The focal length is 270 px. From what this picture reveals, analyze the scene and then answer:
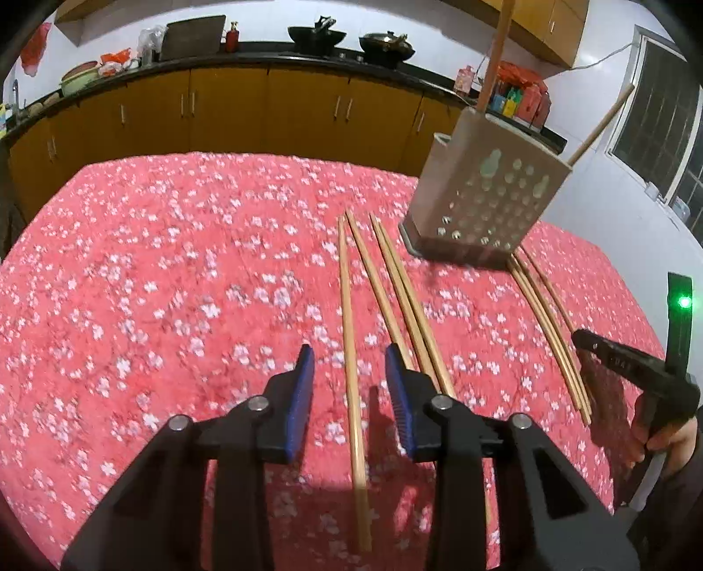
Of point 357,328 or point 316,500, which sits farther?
point 357,328

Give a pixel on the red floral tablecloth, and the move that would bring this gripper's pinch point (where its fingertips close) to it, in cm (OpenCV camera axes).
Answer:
(154,286), offset (-14.4, -3.5, 3.0)

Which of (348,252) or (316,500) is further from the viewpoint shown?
(348,252)

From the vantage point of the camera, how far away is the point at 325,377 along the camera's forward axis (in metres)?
0.152

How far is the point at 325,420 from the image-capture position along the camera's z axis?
0.135 m

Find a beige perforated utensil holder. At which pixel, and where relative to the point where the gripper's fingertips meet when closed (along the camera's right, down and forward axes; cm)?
(488, 193), offset (11.8, -11.4, 6.9)

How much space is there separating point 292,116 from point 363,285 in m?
1.225

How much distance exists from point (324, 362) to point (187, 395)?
0.278 ft

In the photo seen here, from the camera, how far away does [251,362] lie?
0.481ft

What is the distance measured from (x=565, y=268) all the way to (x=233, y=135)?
4.560ft

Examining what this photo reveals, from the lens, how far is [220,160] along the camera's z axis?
29.8 cm

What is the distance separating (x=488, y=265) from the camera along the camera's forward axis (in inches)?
10.60

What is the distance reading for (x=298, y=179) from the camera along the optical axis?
298 millimetres

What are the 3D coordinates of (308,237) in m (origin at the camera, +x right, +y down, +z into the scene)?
(-0.037, -0.043, 0.233)

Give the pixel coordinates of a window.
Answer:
(659, 114)

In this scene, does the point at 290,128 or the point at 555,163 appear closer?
the point at 555,163

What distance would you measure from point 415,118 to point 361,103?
294mm

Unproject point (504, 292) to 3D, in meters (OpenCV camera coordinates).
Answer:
(0.159, 0.006, 0.247)

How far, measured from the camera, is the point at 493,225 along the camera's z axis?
0.230 m

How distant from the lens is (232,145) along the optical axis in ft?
3.702
